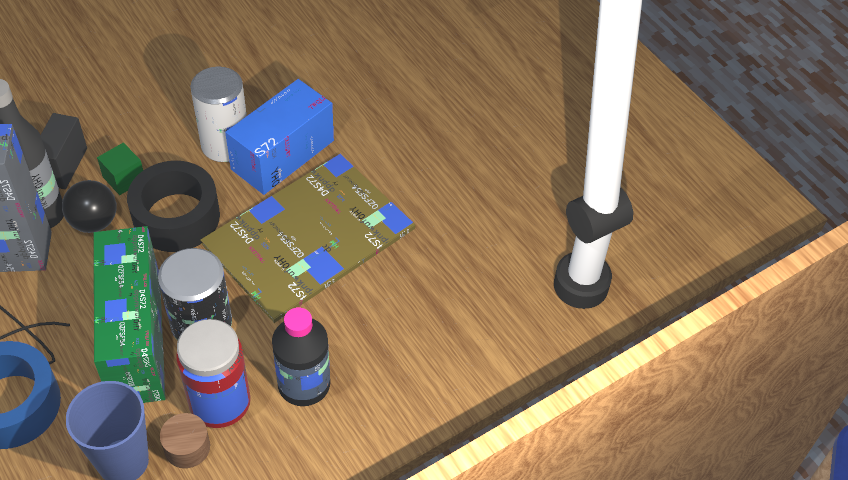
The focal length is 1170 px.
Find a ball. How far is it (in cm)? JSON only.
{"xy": [89, 206], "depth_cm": 145.3}
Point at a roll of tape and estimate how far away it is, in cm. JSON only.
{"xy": [170, 184], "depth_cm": 152.6}
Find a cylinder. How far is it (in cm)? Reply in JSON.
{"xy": [185, 440], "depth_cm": 129.7}
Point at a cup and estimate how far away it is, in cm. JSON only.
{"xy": [109, 425], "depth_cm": 130.2}
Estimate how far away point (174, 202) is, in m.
1.536
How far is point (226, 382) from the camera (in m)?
1.266
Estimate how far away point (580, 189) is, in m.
1.573
